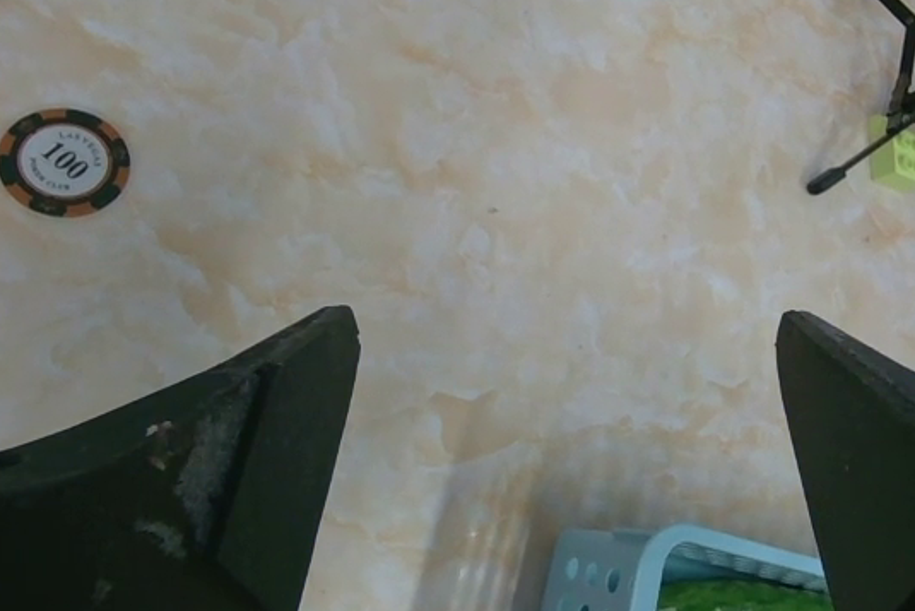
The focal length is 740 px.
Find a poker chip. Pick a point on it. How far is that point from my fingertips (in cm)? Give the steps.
Where the fingertips would meet: at (561, 331), depth ≈ 14.9 cm
Poker chip: at (62, 158), depth ≈ 26.0 cm
Forward = object depth − fingertip depth = 26.0 − 14.9 = 11.1 cm
Right of the fingertips ≈ -17.7 cm
Down from the fingertips ≈ -4.6 cm
Straight-line distance = √(forward² + right² + down²) = √(11.1² + (-17.7)² + (-4.6)²) = 21.4 cm
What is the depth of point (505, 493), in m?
0.32
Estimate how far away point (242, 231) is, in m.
0.29
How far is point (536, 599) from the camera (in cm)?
31.0
